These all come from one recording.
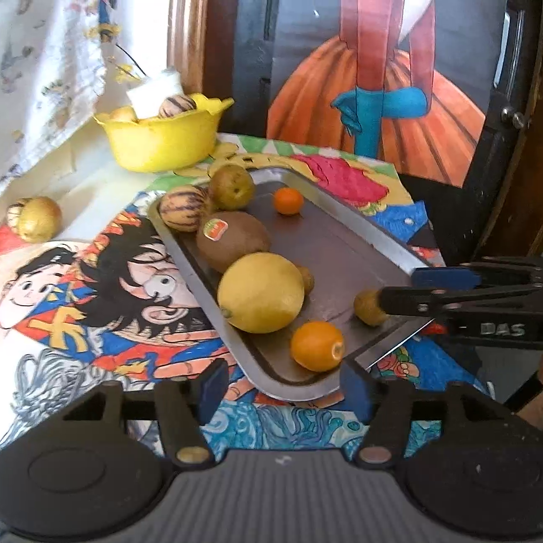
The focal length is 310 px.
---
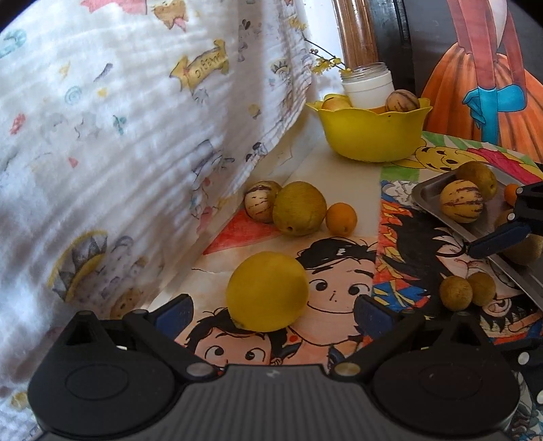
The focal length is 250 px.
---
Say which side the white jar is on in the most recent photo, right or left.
right
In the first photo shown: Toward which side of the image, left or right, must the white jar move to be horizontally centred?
right
